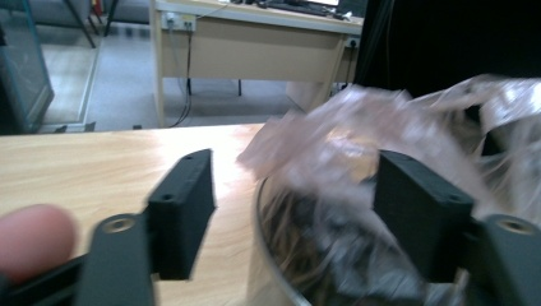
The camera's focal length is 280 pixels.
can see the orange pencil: no
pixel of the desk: (255, 43)
